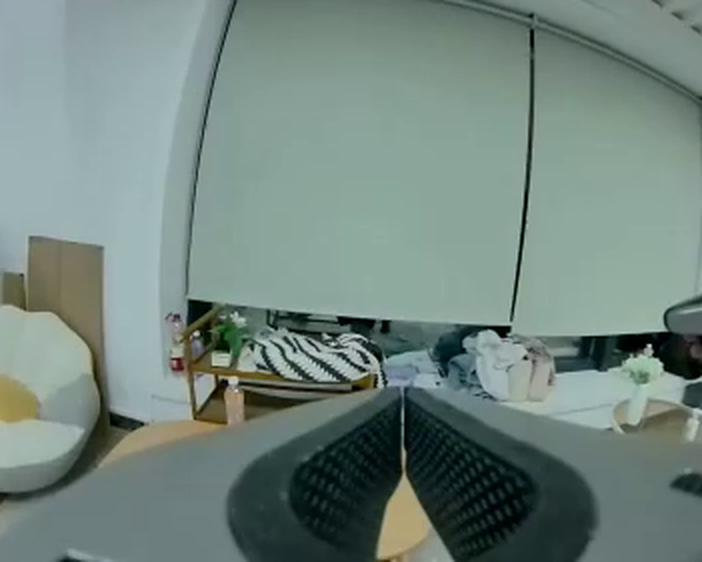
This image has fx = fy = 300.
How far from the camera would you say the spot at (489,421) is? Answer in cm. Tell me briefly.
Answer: Roughly 8 cm from the viewpoint.
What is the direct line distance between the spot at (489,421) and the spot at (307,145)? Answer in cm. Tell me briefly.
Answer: About 155 cm apart.
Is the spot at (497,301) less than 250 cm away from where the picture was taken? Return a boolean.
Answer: true
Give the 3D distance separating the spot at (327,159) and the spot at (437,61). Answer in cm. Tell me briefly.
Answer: Close to 81 cm.
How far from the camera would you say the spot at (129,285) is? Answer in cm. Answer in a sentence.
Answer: I'd estimate 136 cm.
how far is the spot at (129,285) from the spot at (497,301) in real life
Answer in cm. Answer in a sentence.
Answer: The distance is about 190 cm.
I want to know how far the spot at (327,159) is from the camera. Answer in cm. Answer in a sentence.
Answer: I'd estimate 144 cm.
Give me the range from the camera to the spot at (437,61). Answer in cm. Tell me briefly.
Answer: 132 cm from the camera.
